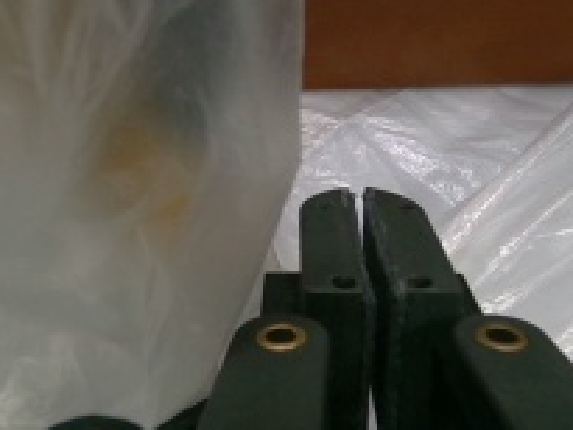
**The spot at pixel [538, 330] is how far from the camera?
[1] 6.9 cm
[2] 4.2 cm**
[1]

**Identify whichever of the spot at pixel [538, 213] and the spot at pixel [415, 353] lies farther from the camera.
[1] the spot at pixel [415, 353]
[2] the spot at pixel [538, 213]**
[2]

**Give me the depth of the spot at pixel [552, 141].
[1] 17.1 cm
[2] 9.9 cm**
[1]

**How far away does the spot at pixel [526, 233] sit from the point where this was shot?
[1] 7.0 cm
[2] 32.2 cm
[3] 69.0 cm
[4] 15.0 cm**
[4]

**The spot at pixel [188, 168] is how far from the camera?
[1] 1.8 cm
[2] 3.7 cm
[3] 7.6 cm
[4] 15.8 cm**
[4]

